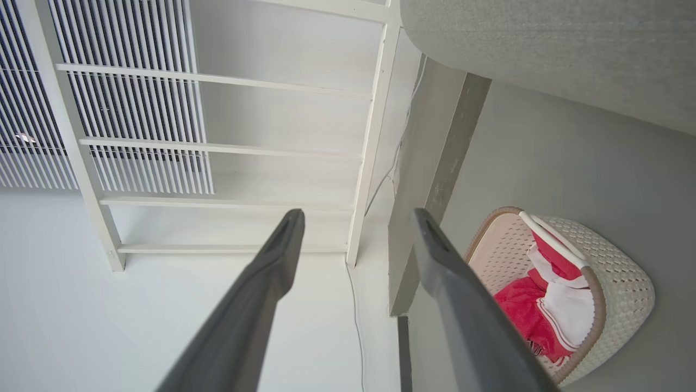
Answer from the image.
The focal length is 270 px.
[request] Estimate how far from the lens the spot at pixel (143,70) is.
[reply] approx. 26.0 inches
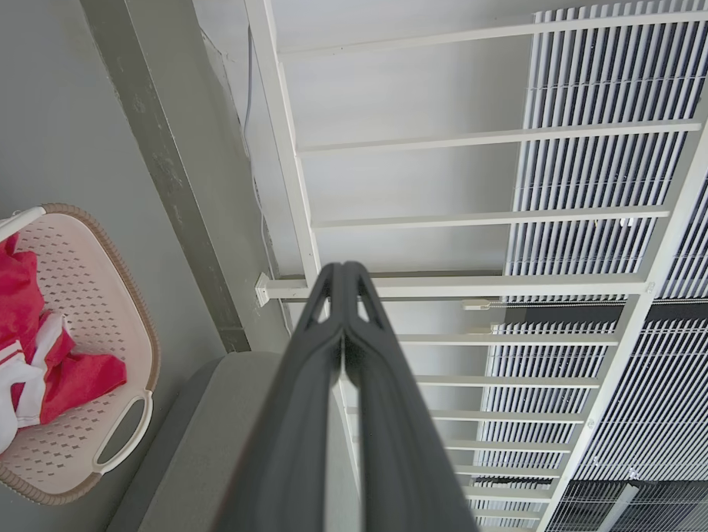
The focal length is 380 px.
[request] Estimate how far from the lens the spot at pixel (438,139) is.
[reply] approx. 29.3 inches
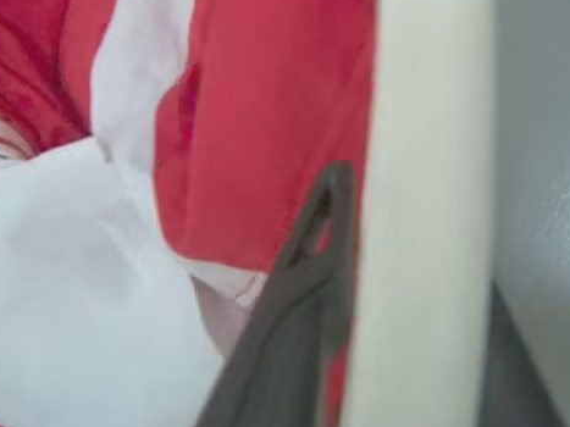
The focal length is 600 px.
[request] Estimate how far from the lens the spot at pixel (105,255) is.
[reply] approx. 6.8 inches
